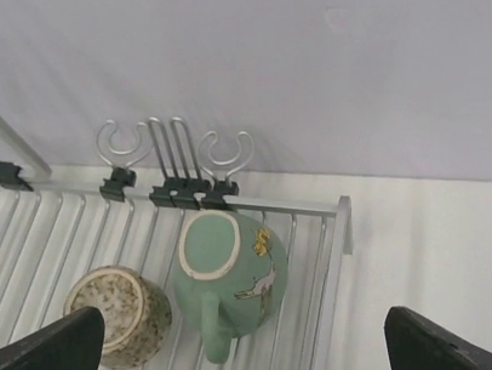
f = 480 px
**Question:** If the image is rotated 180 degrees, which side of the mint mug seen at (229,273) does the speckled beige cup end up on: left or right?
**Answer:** Right

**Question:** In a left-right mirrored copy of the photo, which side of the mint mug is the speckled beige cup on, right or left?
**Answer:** Right

